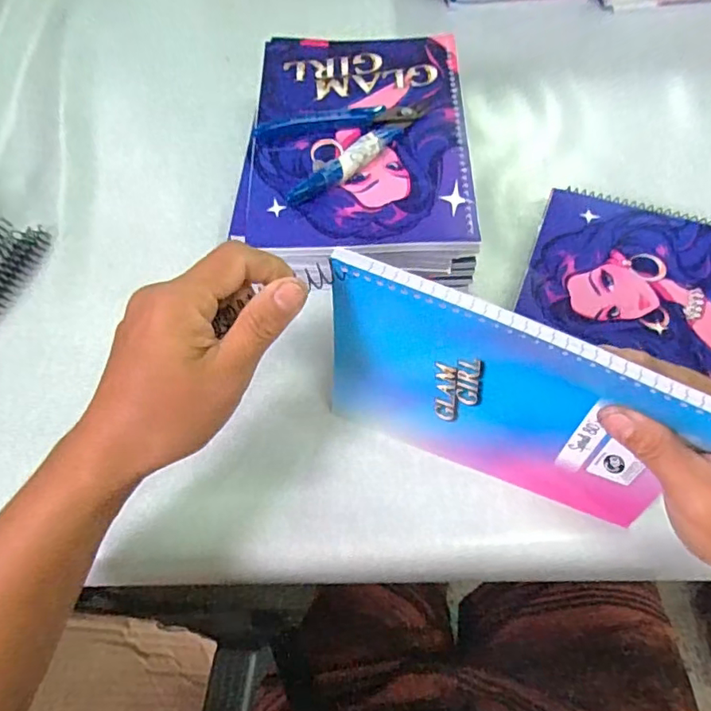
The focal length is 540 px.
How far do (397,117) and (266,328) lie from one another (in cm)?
21.0

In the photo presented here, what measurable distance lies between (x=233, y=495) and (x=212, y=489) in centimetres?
1.5

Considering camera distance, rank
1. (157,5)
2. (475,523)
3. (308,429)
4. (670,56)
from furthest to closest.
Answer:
(157,5) > (670,56) > (308,429) > (475,523)

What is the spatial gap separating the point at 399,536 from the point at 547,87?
0.44m

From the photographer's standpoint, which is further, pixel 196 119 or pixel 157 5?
pixel 157 5

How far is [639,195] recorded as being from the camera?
46.4 cm

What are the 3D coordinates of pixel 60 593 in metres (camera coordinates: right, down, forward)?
(-0.133, 0.108, 0.245)

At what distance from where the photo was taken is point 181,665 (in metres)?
0.49

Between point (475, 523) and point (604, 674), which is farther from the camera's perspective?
point (604, 674)

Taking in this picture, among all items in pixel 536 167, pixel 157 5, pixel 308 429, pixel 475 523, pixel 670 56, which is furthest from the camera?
pixel 157 5

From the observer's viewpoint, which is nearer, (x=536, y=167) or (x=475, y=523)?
(x=475, y=523)

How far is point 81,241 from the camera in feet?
1.47

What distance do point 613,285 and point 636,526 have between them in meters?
0.16

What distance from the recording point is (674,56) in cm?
53.6

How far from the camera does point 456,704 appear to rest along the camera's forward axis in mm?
383

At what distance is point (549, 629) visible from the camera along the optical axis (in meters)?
0.44

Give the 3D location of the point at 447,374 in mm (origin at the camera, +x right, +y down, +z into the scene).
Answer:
(51, 11, 298)

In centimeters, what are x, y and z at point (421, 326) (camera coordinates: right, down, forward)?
(3.3, -1.5, 27.2)

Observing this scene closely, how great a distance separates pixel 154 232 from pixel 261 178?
0.469 feet

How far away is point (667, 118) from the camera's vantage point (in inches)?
19.76

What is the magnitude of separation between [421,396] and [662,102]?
0.41 m

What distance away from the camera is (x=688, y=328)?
1.194 ft

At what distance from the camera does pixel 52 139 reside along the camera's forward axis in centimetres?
51.1
